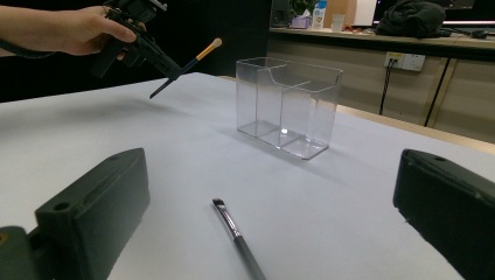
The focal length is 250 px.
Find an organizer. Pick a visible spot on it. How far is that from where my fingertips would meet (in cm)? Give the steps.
Where the fingertips would meet: at (267, 154), depth: about 11.2 cm
Organizer: at (288, 105), depth: about 29.3 cm
Forward = object depth - fingertip depth = 29.3 - 11.2 = 18.1 cm
Right of the fingertips: about 4.0 cm
Down from the fingertips: about -4.6 cm
Total distance = sqrt(forward^2 + right^2 + down^2) = sqrt(18.1^2 + 4.0^2 + (-4.6)^2) = 19.1 cm
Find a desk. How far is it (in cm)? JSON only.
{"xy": [351, 198], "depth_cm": 24.2}
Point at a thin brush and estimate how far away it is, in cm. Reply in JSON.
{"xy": [237, 237], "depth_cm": 19.1}
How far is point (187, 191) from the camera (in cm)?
24.8
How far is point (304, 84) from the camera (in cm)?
32.8
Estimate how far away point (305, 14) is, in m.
1.75
